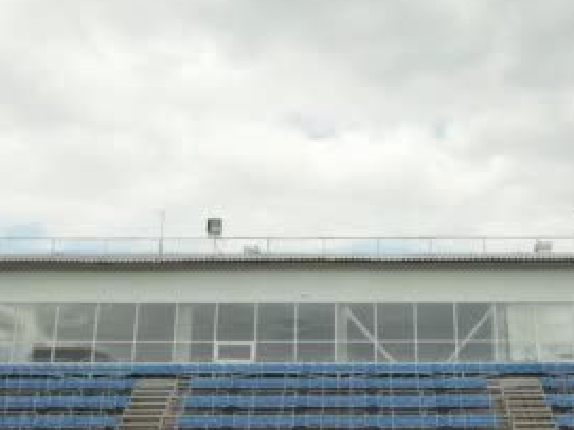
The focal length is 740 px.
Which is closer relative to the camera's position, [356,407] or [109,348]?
[356,407]

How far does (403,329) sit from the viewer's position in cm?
2452

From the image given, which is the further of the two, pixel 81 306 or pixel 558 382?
pixel 81 306

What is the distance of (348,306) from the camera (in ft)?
81.6

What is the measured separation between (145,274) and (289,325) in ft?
17.2

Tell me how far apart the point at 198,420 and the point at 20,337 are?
8419 mm

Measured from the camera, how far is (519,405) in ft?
68.4

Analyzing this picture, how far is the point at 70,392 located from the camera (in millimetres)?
22524

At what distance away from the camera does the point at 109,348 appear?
82.4 feet

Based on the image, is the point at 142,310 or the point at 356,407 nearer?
the point at 356,407

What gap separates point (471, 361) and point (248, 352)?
7.31 meters

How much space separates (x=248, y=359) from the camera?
2461 centimetres

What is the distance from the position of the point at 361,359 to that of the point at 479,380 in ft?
13.4

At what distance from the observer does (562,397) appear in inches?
818

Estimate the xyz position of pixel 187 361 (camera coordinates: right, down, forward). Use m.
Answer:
(-3.23, 4.81, 24.72)

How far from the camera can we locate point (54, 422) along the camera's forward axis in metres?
20.5

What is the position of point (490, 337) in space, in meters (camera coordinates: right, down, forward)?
(6.75, 4.07, 24.16)

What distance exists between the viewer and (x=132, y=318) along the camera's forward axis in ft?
83.2

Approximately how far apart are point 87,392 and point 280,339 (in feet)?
20.4

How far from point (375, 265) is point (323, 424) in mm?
6751

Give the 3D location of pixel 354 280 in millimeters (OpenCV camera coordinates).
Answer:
(2335, 2232, 25048)
